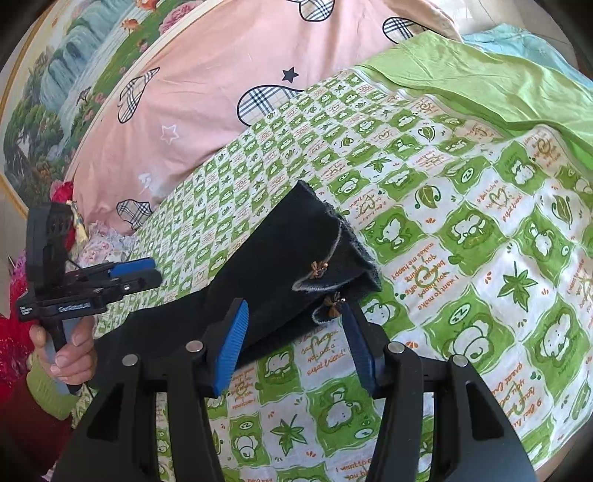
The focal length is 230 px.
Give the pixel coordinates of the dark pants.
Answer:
[282,267]

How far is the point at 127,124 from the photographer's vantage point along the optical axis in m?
0.461

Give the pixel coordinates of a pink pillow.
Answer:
(222,82)

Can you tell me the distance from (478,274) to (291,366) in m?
0.134

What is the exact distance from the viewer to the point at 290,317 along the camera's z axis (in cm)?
14.8

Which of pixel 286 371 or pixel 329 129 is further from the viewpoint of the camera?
pixel 329 129

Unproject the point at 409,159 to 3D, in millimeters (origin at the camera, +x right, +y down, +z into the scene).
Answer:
(116, -85, 197)

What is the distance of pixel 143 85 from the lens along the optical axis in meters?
0.426

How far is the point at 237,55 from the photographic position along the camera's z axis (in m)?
0.425

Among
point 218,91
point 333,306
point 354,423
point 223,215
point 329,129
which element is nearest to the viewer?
point 354,423

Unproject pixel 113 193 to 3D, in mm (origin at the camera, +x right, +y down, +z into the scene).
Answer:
(-607, -171, 575)

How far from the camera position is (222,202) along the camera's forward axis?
1.466ft

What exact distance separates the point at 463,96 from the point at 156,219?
0.757 metres

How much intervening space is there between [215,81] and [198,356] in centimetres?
62.7

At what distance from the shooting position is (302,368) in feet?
0.444

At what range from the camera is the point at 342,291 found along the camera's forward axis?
138mm

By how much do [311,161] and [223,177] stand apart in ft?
0.827

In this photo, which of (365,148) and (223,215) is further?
(223,215)

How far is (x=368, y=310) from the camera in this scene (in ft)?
0.438
